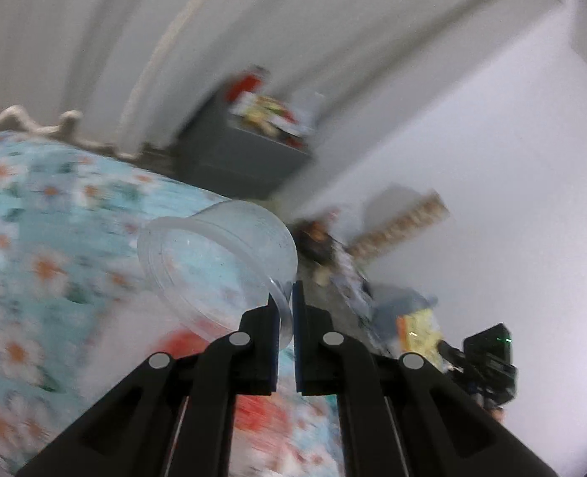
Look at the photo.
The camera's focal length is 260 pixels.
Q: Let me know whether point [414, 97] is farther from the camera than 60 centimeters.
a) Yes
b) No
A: a)
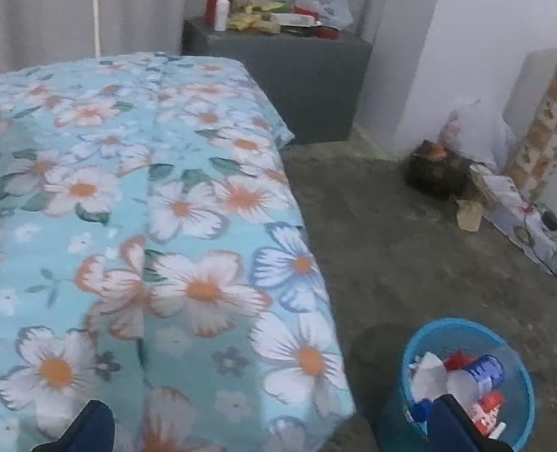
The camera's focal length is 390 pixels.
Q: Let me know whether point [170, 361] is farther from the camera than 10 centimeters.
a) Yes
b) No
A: a)
